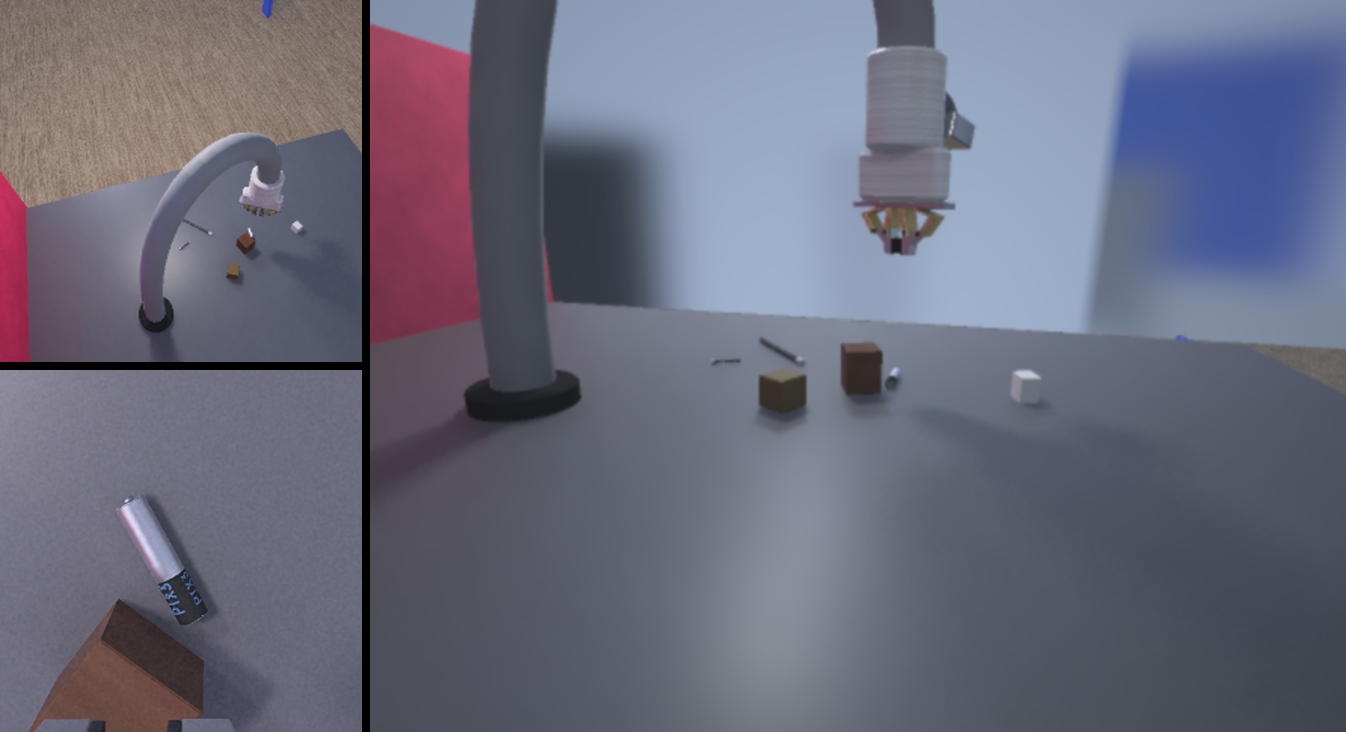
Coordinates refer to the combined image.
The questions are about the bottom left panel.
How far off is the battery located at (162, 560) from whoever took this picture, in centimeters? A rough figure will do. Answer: 23 cm.
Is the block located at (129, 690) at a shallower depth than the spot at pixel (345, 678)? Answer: Yes.
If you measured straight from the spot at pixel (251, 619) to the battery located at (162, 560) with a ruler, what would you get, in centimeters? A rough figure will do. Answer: 4 cm.
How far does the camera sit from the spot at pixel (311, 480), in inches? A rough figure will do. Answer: 9 in.
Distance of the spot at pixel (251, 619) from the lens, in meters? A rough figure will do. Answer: 0.25 m.
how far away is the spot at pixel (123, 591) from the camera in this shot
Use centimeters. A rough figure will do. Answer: 25 cm.
